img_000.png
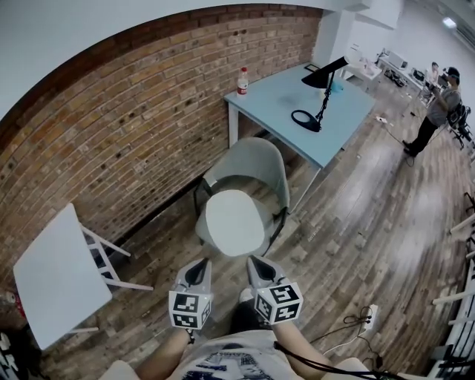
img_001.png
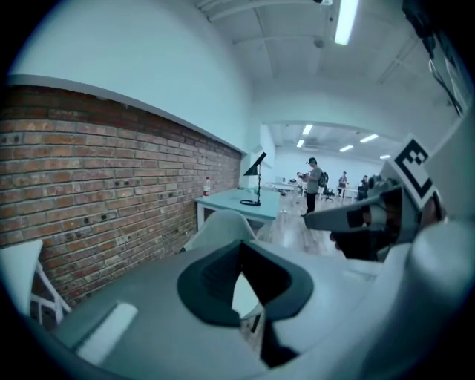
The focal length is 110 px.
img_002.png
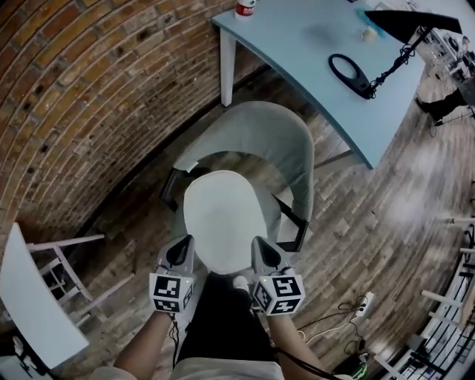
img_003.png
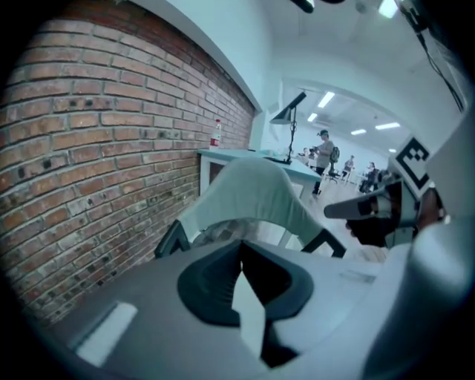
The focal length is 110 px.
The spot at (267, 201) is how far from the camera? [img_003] Approx. 1.5 feet
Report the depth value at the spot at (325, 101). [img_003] Approx. 9.1 feet
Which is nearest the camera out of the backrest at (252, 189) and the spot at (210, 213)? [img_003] The spot at (210, 213)
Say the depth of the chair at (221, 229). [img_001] Approx. 2.4 feet
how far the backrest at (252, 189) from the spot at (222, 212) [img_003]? Approx. 0.5 feet
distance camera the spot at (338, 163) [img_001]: Approx. 14.8 feet
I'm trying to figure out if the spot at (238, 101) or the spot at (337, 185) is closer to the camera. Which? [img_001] The spot at (238, 101)
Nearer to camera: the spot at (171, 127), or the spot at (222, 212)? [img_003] The spot at (222, 212)
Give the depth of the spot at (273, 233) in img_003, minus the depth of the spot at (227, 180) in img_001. -2.0 feet
